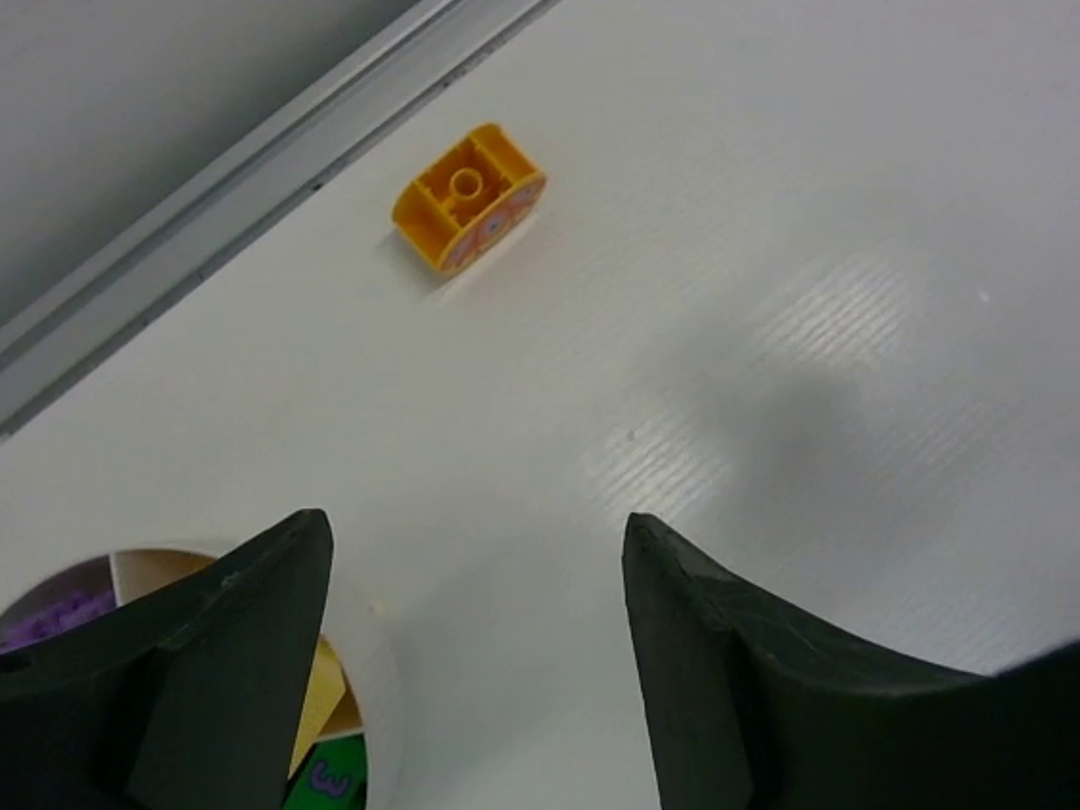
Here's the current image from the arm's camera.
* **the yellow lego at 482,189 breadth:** 1.7 inches
